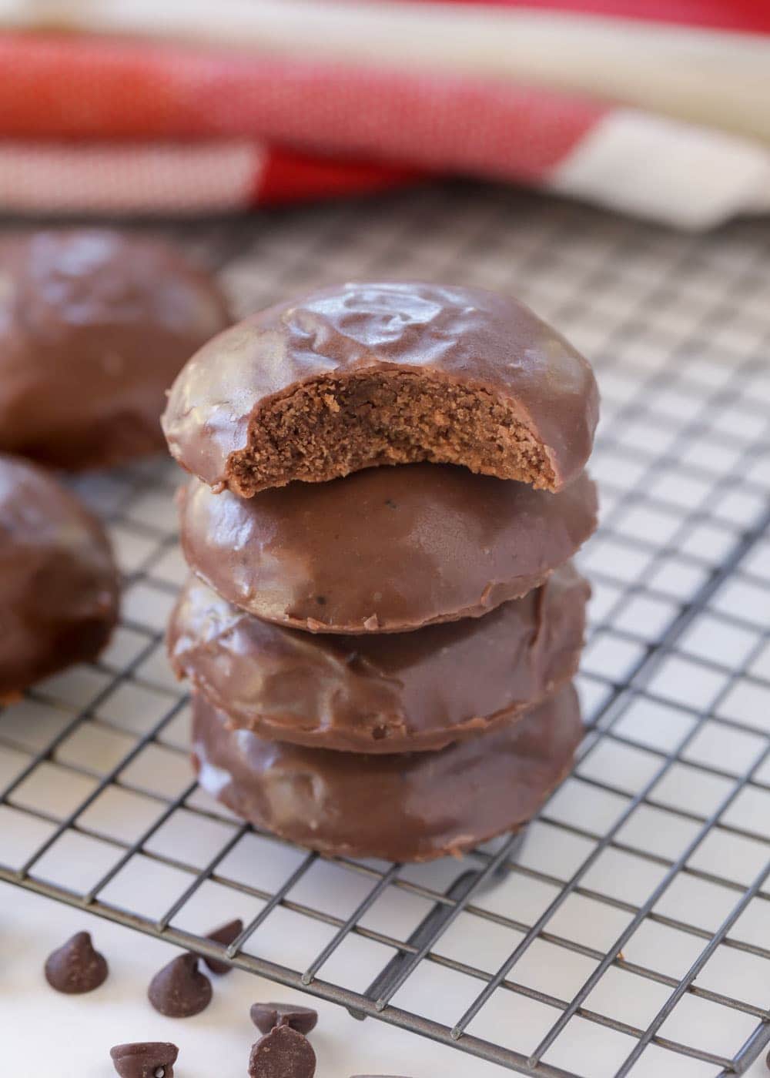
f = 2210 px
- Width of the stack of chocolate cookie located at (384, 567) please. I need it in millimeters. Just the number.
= 58
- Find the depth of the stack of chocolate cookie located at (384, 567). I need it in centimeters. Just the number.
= 31
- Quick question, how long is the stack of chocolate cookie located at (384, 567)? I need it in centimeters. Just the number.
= 8
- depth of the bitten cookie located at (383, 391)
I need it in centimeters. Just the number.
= 31
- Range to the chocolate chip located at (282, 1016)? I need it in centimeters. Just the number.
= 32
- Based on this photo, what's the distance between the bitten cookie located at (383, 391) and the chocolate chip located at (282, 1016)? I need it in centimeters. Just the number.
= 9
